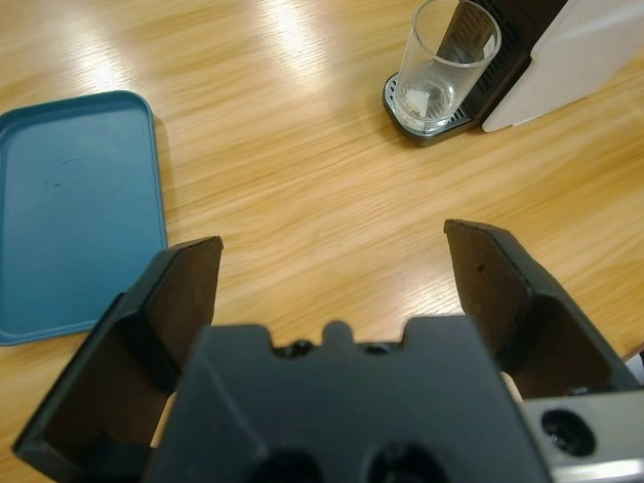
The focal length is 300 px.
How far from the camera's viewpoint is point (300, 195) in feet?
1.033

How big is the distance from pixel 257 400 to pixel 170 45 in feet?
1.426

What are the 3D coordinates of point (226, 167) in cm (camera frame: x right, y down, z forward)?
(-9.8, -7.5, 32.0)

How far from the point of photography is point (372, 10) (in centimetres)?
39.7

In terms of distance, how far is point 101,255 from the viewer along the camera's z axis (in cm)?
28.3

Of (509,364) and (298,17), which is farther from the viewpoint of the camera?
(298,17)

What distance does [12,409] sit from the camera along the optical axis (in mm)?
242

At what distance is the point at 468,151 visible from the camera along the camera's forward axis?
1.124 ft

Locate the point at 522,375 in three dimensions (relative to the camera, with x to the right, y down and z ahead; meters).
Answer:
(0.057, 0.038, 0.082)

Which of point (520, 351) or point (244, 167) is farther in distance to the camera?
point (244, 167)

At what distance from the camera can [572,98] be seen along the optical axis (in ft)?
1.176

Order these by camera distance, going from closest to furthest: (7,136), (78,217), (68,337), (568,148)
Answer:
(68,337)
(78,217)
(7,136)
(568,148)

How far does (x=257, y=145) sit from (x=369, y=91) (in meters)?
0.144

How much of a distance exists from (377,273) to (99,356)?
250mm

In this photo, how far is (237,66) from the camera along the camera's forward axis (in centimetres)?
36.0

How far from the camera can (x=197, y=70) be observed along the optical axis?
0.355 meters

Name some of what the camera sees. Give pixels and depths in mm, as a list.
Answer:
- drip tray (429,137): 320 mm
- coffee machine (568,54): 255 mm

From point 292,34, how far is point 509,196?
313 mm
